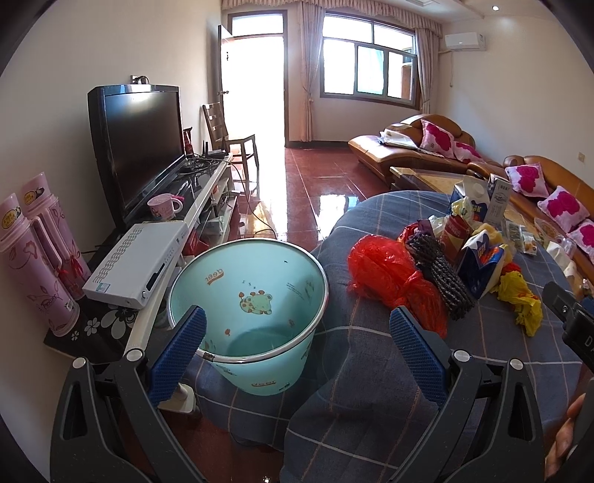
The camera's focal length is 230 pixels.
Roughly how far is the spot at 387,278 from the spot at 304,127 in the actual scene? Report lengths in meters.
I'd say 3.6 m.

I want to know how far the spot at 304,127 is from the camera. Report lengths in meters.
That's 3.3 m.

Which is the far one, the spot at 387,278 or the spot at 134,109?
The spot at 134,109 is more distant.

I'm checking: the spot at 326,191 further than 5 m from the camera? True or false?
False

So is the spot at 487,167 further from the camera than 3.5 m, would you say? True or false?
False

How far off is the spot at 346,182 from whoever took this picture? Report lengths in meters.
Its depth is about 2.3 m.

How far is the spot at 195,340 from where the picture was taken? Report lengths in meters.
0.1 m.

